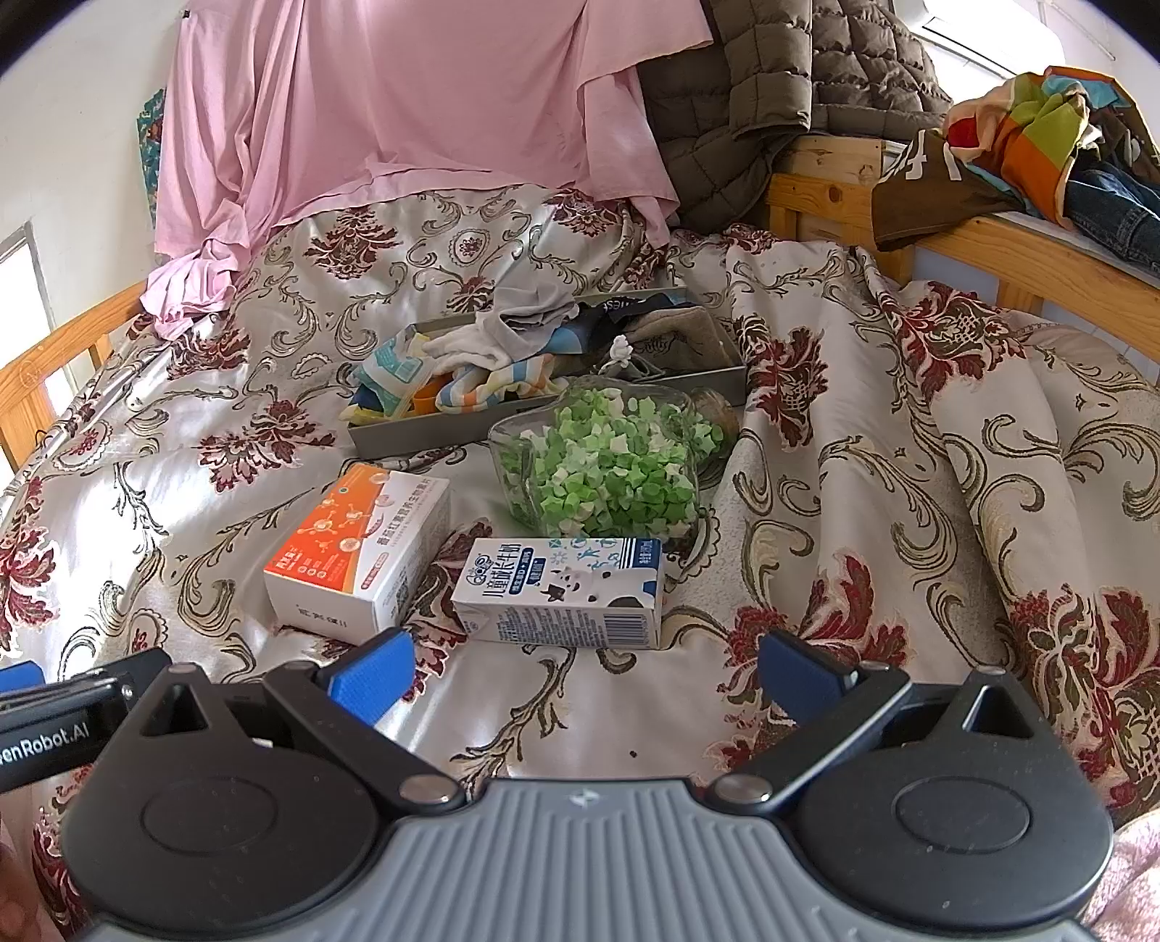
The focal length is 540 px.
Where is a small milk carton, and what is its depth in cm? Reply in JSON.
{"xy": [566, 591], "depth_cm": 28.3}
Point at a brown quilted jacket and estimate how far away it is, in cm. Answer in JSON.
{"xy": [762, 73], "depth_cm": 55.3}
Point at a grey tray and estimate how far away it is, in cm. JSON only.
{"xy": [407, 435], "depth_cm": 45.3}
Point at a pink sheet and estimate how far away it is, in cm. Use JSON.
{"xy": [407, 109], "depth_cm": 85.2}
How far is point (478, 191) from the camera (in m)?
0.77
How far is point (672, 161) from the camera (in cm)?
75.1
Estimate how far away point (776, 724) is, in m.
0.22
